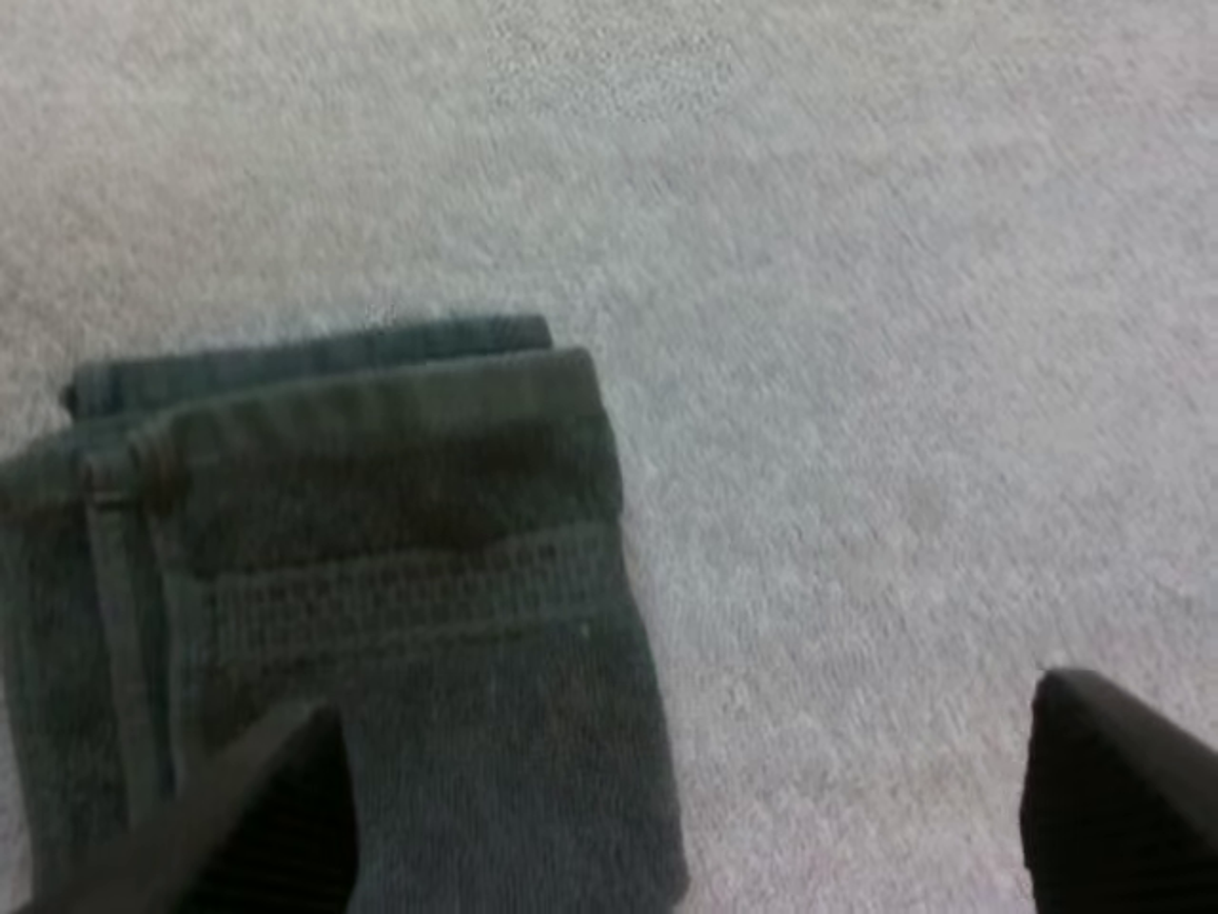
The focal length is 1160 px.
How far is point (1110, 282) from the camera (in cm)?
36.7
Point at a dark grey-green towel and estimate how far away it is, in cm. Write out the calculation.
Location: (391, 543)
Endpoints: (172, 697), (640, 621)
Size in the image = sqrt((640 - 172)**2 + (697 - 621)**2) = 474 px
Actual size ~ 11.5 cm
Depth = focal length * actual size / size in the image = 1160 * 11.5 / 474 = 28.1 cm
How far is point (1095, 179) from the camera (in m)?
0.372
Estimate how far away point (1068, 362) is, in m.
0.362
